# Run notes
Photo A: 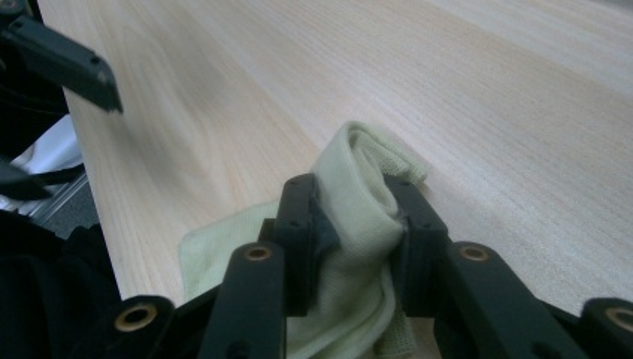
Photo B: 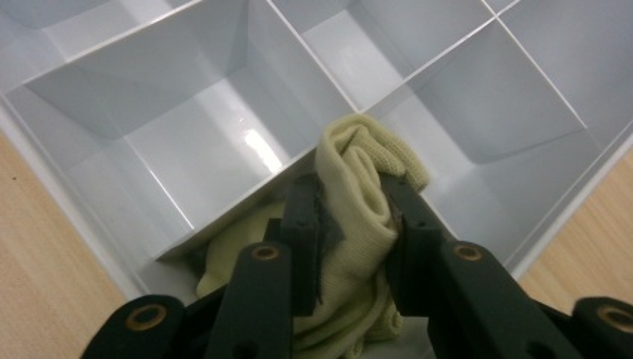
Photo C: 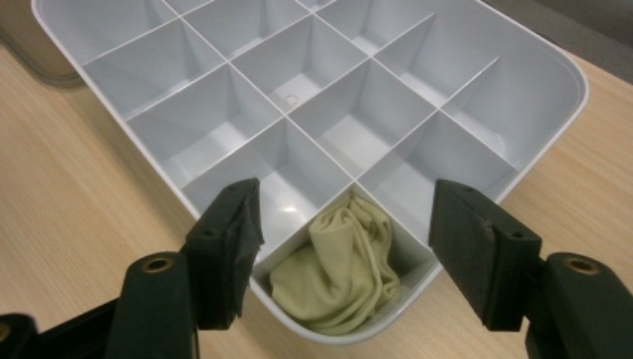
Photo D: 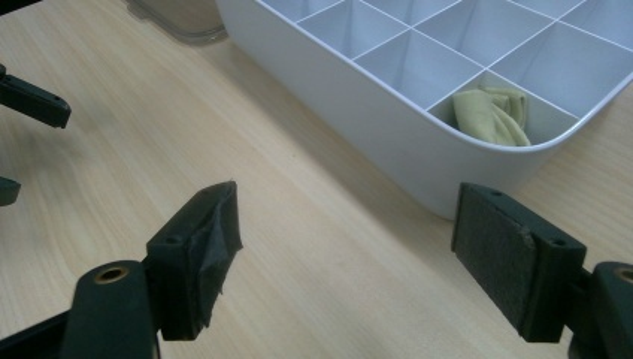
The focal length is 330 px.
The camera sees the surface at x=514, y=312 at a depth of 7.3 centimeters.
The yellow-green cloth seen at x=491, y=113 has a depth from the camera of 17.7 centimeters.
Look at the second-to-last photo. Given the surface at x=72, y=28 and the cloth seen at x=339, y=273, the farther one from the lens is the surface at x=72, y=28.
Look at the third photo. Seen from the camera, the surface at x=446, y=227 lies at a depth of 9.1 centimeters.
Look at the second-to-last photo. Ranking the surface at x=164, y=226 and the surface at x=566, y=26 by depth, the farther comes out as the surface at x=566, y=26.
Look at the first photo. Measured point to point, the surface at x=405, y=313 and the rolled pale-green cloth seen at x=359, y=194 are 3.0 centimeters apart.
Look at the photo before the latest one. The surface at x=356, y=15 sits 29.7 centimeters from the camera.
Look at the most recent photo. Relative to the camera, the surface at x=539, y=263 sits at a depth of 6.7 centimeters.
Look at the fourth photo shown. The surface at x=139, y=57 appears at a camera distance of 32.1 centimeters.
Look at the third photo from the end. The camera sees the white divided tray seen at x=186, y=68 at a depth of 13.2 centimeters.
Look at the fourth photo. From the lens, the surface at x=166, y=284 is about 6.7 centimeters away.
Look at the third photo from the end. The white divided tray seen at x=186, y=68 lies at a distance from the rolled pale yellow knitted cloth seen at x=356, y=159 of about 8.5 centimeters.
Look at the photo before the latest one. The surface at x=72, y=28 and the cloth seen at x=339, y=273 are 25.4 centimeters apart.
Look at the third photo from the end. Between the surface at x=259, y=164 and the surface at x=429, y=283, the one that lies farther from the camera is the surface at x=259, y=164.
